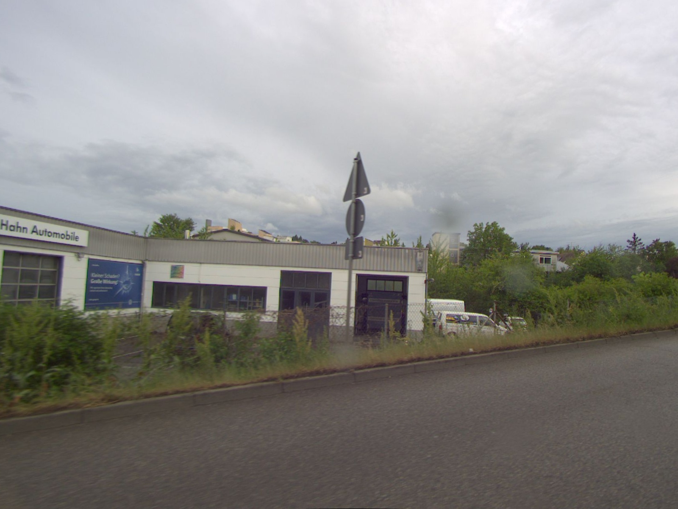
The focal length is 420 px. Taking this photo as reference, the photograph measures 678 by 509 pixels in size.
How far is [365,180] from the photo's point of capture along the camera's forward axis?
257 inches

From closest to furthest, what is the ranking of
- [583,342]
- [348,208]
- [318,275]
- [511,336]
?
[348,208]
[511,336]
[583,342]
[318,275]

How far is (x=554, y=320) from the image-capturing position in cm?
916

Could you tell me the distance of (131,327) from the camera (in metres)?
5.65

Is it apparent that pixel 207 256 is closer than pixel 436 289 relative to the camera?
Yes

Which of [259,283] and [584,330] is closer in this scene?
[584,330]

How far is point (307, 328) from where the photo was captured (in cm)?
714

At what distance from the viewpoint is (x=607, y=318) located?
10.00 m

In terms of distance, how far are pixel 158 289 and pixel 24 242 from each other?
10.8 metres

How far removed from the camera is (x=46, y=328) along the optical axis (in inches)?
191

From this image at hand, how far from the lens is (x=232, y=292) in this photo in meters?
25.7

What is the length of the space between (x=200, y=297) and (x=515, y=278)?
29217mm

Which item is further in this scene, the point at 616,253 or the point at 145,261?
the point at 616,253

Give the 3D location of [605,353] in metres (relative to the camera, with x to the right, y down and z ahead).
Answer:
(4.61, 1.65, 7.01)

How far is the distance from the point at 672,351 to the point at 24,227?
21837 millimetres

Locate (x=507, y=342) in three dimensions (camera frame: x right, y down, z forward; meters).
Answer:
(2.95, 1.47, 7.17)

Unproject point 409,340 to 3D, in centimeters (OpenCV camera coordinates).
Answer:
(407, 478, 2399)

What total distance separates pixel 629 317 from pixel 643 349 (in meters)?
2.69

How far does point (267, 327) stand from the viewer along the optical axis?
6944 millimetres

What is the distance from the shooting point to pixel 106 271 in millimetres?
23183

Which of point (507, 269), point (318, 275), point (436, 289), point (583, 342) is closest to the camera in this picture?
point (583, 342)

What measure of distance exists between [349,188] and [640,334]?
7.32 metres

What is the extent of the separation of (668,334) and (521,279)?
104 feet
